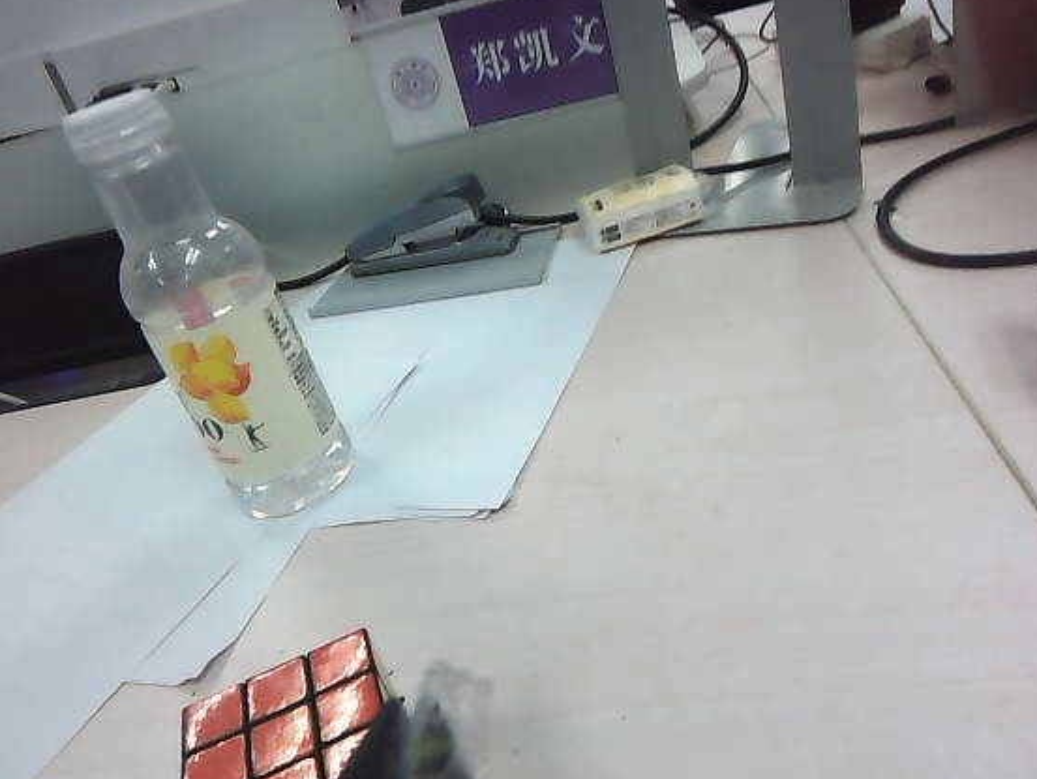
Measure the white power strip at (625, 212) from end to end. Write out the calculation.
Real size ≈ 8.1 cm
Opposite edges: (581, 227), (699, 188)
Size in pixels = √((699 - 581)² + (227 - 188)²) = 124 px
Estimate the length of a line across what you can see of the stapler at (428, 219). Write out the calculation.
Real size ≈ 4.9 cm
Opposite edges: (425, 196), (435, 263)
Size in pixels = √((435 - 425)² + (263 - 196)²) = 68 px
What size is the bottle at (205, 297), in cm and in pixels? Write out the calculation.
Real size ≈ 19.9 cm
Opposite edges: (95, 106), (319, 496)
Size in pixels = √((319 - 95)² + (496 - 106)²) = 450 px
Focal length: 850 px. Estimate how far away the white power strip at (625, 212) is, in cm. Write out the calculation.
Depth = focal length × real size / size in pixels = 850 × 8.1 / 124 = 55.5 cm
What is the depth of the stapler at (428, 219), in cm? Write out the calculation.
Depth = focal length × real size / size in pixels = 850 × 4.9 / 68 = 61.2 cm
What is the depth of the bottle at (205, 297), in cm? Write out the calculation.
Depth = focal length × real size / size in pixels = 850 × 19.9 / 450 = 37.6 cm
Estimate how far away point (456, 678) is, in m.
0.305
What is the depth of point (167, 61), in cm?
78.2
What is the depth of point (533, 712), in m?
0.284
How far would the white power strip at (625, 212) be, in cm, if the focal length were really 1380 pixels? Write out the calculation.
Depth = focal length × real size / size in pixels = 1380 × 8.1 / 124 = 90.1 cm
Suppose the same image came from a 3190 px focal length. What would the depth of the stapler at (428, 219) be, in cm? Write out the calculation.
Depth = focal length × real size / size in pixels = 3190 × 4.9 / 68 = 229.9 cm
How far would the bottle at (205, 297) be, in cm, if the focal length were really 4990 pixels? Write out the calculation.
Depth = focal length × real size / size in pixels = 4990 × 19.9 / 450 = 220.7 cm
